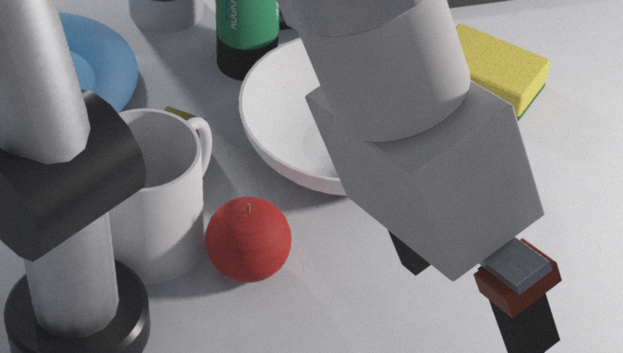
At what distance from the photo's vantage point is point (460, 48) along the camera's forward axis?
0.490 m

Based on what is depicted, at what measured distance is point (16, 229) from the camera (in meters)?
0.837

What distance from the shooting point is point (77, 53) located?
3.986ft

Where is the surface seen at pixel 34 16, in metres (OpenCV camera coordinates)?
(-0.169, -0.098, 0.762)

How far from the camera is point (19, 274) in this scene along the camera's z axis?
1.028 m

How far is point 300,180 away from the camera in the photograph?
1.055 metres

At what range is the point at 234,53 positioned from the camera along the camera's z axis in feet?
3.872

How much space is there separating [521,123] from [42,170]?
0.525m

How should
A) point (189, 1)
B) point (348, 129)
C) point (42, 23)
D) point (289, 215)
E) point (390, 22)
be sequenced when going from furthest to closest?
1. point (189, 1)
2. point (289, 215)
3. point (42, 23)
4. point (348, 129)
5. point (390, 22)

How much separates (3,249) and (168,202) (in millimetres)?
175

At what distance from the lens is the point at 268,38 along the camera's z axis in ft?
3.856

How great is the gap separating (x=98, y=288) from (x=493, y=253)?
1.528ft

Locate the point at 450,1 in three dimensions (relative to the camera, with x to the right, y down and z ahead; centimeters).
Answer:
(14.4, -18.1, 128.4)

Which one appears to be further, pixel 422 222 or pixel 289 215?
pixel 289 215

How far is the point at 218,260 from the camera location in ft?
3.278

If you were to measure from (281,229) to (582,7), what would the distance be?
484 mm

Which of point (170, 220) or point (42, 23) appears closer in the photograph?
point (42, 23)

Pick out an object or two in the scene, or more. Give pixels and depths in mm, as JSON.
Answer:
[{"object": "mug", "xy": [170, 210], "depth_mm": 971}]
